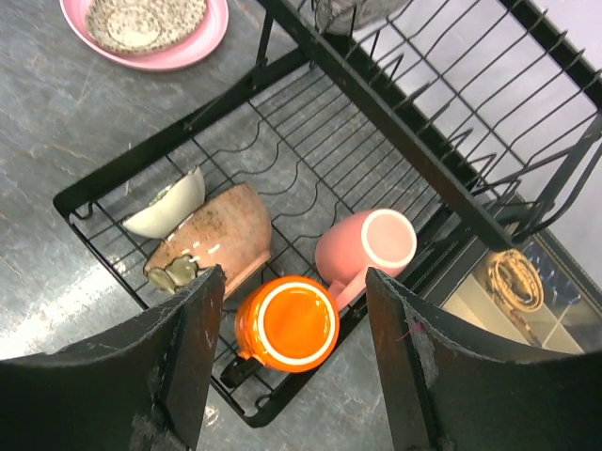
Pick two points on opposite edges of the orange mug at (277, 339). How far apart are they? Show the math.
True size ~ 7.6 cm
Edge pixels: (265, 283), (285, 371)
Apparent size = sqrt((285 - 265)**2 + (371 - 283)**2) = 90 px
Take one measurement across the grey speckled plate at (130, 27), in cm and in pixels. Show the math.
True size ~ 13.4 cm
Edge pixels: (86, 27), (197, 27)
Apparent size = 197 - 86 = 111 px
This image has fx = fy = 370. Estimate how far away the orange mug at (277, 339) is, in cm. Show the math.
Distance from the camera = focal length * true size / apparent size = 370 * 7.6 / 90 = 31.2 cm
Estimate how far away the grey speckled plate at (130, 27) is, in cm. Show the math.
Distance from the camera = focal length * true size / apparent size = 370 * 13.4 / 111 = 44.7 cm
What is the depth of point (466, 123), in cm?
55.4
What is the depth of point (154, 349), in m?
0.078
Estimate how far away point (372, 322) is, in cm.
14.0
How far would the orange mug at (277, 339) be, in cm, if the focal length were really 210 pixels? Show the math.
Distance from the camera = focal length * true size / apparent size = 210 * 7.6 / 90 = 17.7 cm
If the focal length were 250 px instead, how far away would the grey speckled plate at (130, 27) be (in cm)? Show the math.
Distance from the camera = focal length * true size / apparent size = 250 * 13.4 / 111 = 30.2 cm
